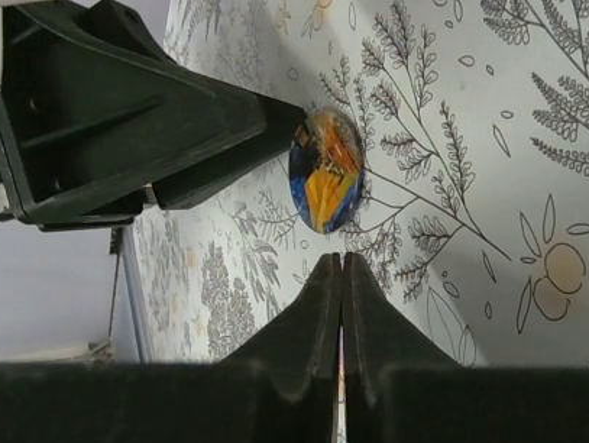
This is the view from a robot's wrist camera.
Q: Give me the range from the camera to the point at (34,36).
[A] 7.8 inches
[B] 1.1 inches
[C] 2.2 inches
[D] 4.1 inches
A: A
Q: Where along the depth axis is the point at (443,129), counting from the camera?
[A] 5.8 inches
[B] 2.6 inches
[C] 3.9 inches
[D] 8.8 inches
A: A
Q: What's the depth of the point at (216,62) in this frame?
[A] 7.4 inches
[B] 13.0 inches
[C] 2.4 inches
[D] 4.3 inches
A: B
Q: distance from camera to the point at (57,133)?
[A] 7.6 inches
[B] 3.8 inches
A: A
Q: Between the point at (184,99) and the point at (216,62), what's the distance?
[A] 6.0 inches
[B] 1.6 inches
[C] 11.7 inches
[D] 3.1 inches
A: A
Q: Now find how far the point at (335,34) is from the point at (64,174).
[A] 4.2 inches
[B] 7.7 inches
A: A
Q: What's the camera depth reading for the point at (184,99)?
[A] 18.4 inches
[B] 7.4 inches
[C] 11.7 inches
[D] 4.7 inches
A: B
